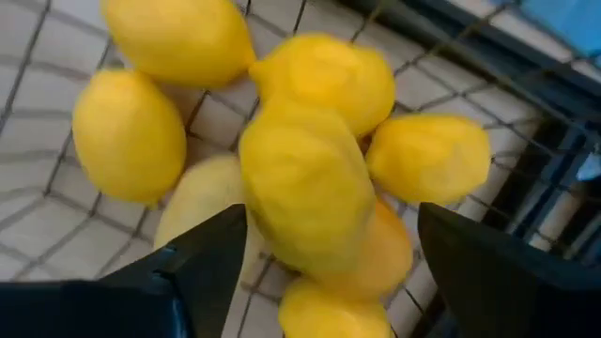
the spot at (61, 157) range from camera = 181 mm
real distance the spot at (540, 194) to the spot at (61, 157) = 283 mm
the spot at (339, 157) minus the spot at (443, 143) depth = -29 mm
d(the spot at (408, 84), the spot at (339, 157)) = 93 mm
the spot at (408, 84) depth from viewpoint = 177 mm
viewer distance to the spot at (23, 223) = 189 mm
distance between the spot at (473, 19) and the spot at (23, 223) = 288 mm
